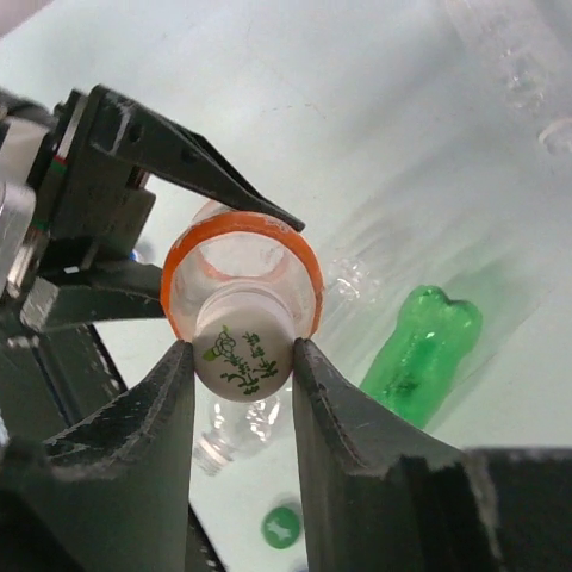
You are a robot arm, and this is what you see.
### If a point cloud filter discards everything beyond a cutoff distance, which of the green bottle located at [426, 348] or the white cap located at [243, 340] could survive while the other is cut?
The white cap

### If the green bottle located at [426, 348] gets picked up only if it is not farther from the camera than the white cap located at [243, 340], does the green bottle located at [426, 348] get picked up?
No

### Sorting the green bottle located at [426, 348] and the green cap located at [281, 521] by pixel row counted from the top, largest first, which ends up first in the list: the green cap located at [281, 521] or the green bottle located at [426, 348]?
The green cap

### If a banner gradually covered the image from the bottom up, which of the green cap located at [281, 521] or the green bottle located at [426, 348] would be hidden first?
The green cap

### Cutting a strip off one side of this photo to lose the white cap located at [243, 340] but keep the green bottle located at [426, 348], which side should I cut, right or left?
Left

